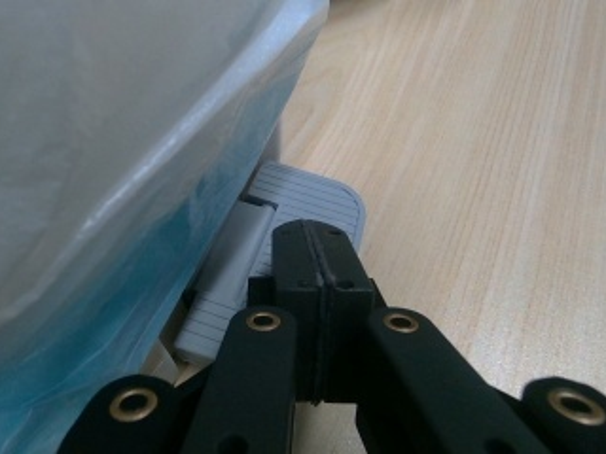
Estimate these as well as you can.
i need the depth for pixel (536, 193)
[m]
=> about 0.148 meters
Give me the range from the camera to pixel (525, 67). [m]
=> about 0.195 meters
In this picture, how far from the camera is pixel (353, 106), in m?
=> about 0.182 meters
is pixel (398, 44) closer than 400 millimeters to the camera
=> yes
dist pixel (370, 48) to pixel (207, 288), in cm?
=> about 15.9 centimeters
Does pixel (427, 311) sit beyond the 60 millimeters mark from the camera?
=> yes
